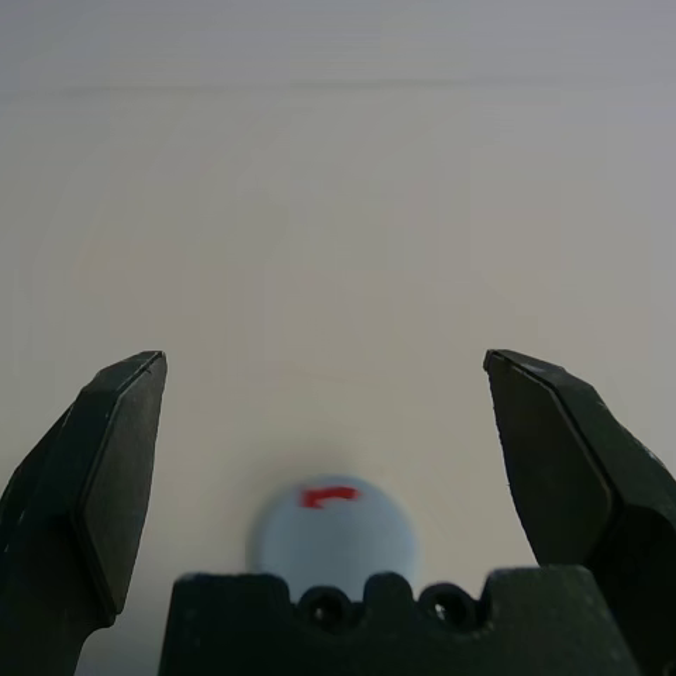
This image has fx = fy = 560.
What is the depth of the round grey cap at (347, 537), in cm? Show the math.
Real size ≈ 5.0 cm
Edge pixels: (251, 537), (414, 537)
Apparent size = 414 − 251 = 163 px
Depth = focal length × real size ÷ apparent size = 560 × 5.0 ÷ 163 = 17.2 cm
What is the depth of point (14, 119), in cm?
39.9
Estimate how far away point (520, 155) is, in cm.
31.0
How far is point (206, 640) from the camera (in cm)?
5.6
